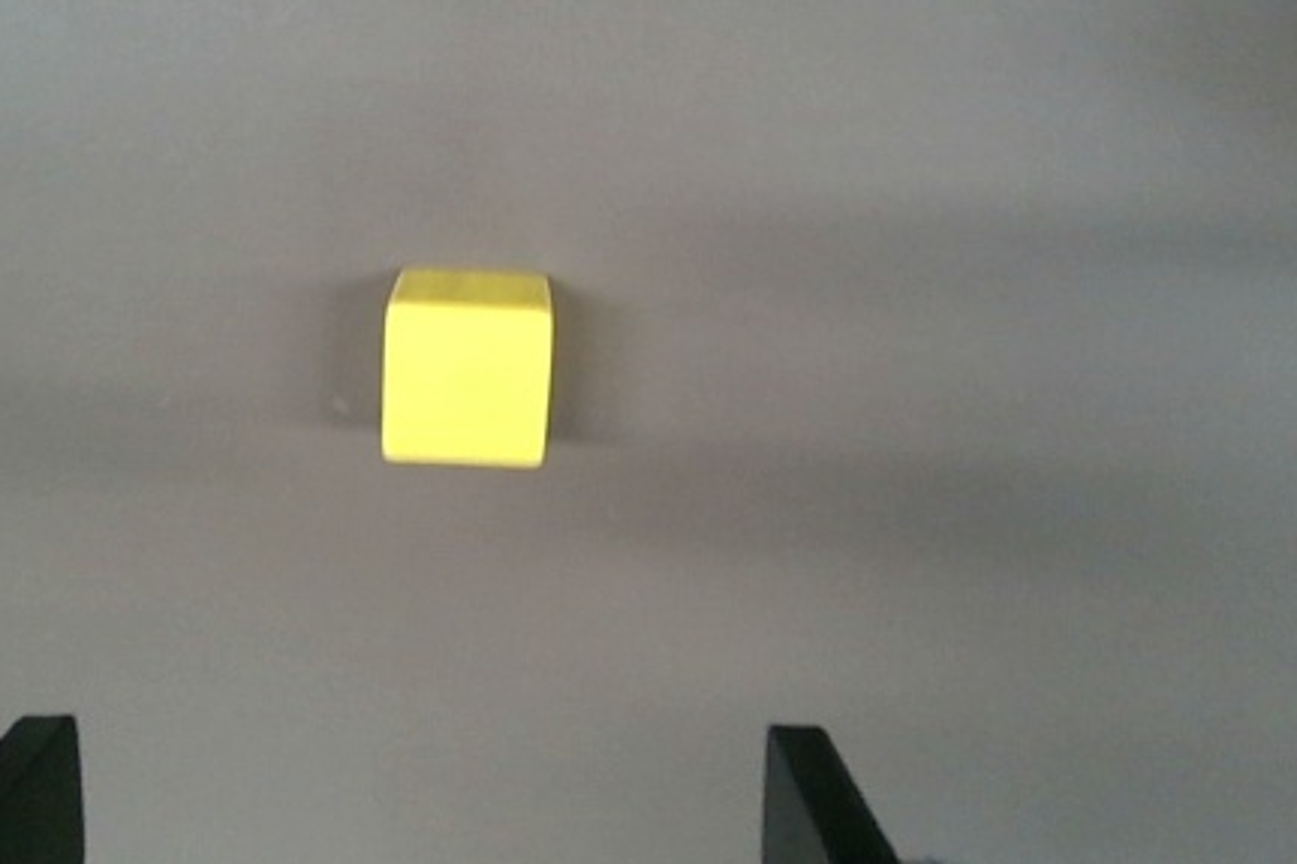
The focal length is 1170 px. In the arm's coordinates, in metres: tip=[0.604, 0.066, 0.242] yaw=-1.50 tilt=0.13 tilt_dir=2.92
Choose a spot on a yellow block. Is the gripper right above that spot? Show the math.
Yellow block: pixel (473, 332)
Going straight down, the gripper lands at: (490, 377)
Error right in the image: about -0.005 m
Error up in the image: about 0.013 m
Image right, in the arm's axes = (cos(yaw), sin(yaw)) = (cos(-1.50), sin(-1.50)) = (0.071, -0.997)
Image up, in the arm's axes = (-sin(yaw), cos(yaw)) = (0.997, 0.071)
Move = error right * image right + error up * image up = -0.005 * (0.071, -0.997) + 0.013 * (0.997, 0.071) = (0.013, 0.006) m
Target = tip + move = (0.604, 0.066) + (0.013, 0.006) = (0.617, 0.072) m
Length of the move = sqrt(0.013^2 + 0.006^2) = 0.014 m
Lined up (within 0.02 m)? 0.014 < 0.02, so yes
